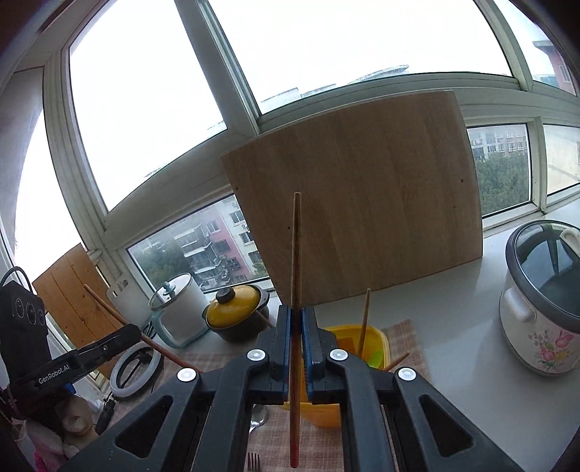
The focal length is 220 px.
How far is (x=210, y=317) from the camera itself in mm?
512

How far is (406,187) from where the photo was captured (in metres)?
0.405

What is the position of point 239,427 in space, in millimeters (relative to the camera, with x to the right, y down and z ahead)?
(-15, 49, 47)

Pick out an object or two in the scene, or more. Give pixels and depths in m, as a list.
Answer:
- yellow holder [366,341]: 0.270 m

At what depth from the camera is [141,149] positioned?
20.22 inches

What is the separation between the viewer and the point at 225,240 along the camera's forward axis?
674 millimetres

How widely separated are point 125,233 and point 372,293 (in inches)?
31.70

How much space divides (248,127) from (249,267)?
431 mm

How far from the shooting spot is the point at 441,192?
0.392 meters

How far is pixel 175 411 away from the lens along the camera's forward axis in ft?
0.156

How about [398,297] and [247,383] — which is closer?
[247,383]

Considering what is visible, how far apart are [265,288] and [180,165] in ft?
1.420

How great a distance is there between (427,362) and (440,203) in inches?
12.88

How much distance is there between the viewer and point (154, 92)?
1.406 ft

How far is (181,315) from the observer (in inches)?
21.70

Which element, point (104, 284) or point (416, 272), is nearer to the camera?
point (416, 272)

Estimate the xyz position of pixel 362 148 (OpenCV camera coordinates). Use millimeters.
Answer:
(140, -207, 393)

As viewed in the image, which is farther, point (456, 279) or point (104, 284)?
point (104, 284)
